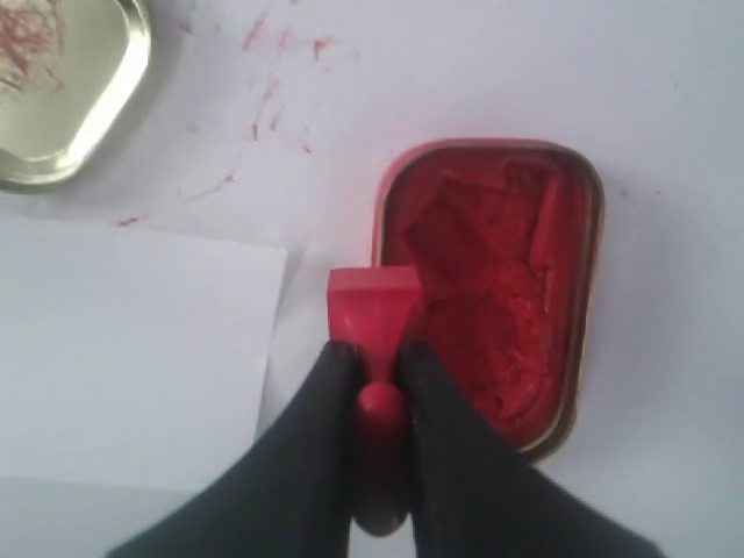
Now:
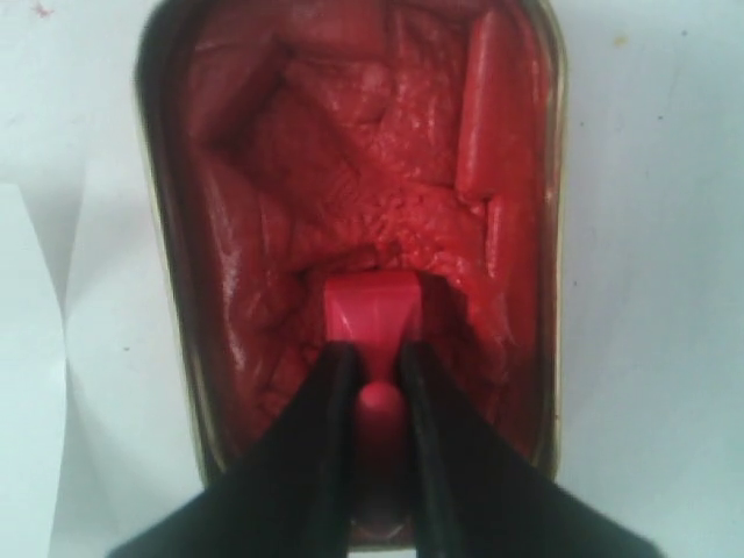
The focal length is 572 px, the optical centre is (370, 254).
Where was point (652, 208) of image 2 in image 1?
[632, 289]
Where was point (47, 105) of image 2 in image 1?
[293, 198]
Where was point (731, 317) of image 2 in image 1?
[669, 358]
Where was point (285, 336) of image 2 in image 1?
hidden
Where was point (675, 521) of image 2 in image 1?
[625, 484]
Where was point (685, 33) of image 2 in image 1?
[659, 193]
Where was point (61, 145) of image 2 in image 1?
[296, 222]
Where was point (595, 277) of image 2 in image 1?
[595, 327]
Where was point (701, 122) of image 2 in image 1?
[663, 243]
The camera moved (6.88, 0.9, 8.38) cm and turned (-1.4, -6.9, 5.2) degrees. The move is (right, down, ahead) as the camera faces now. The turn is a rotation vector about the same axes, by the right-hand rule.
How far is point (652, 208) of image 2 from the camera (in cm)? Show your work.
In image 1: (632, 289)
Lens distortion: small
Corrected for the turn = (632, 289) rotated by (1.4, 6.9, -5.2) degrees = (722, 248)
Disparity in x = 722 - 652 = 70 px
Pixels from centre = 722 - 370 = 352 px
Depth = (focal length * move right - pixels from centre * move ahead) / disparity = (572 * 6.88 - 352 * 8.38) / 70 = (3935.36 - 2949.76) / 70 = 985.6 / 70 = 14.1 cm
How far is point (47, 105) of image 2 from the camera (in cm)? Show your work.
In image 1: (293, 198)
Lens distortion: small
Corrected for the turn = (293, 198) rotated by (1.4, 6.9, -5.2) degrees = (357, 189)
Disparity in x = 357 - 47 = 310 px
Pixels from centre = 357 - 370 = -13 px
Depth = (focal length * move right - pixels from centre * move ahead) / disparity = (572 * 6.88 - (-13) * 8.38) / 310 = (3935.36 - (-108.94)) / 310 = 4044.3 / 310 = 13.0 cm
